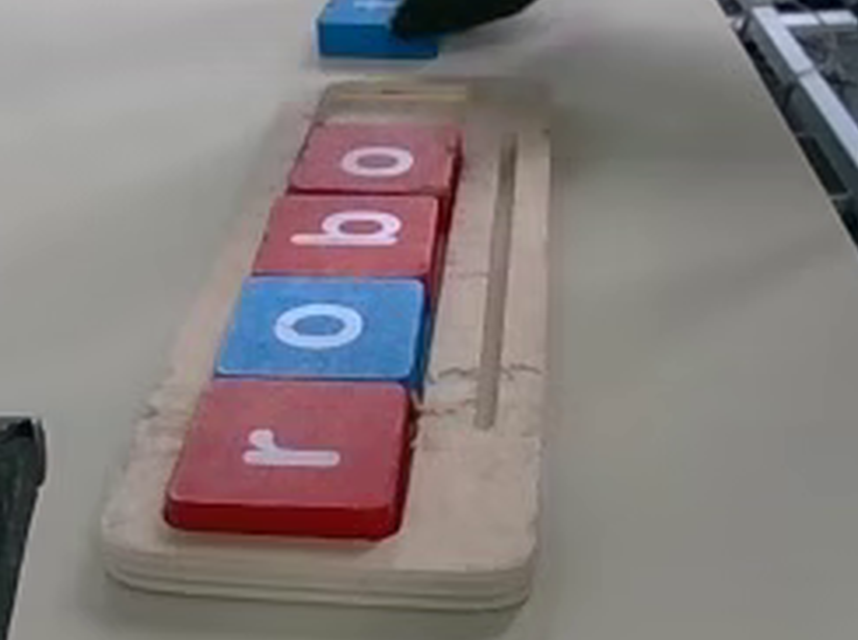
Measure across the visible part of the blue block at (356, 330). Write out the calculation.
Real size ≈ 3.1 cm
Edges: (231, 323), (427, 334)
Size in the image = √((427 − 231)² + (334 − 323)²) = 196 px
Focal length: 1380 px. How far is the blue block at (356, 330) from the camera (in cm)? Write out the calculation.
Distance from the camera = focal length × real size / size in the image = 1380 × 3.1 / 196 = 21.8 cm
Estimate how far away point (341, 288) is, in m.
0.23
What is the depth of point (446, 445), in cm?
19.7
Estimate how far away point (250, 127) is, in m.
0.31
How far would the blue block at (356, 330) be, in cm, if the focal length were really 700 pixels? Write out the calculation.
Distance from the camera = focal length × real size / size in the image = 700 × 3.1 / 196 = 11.1 cm
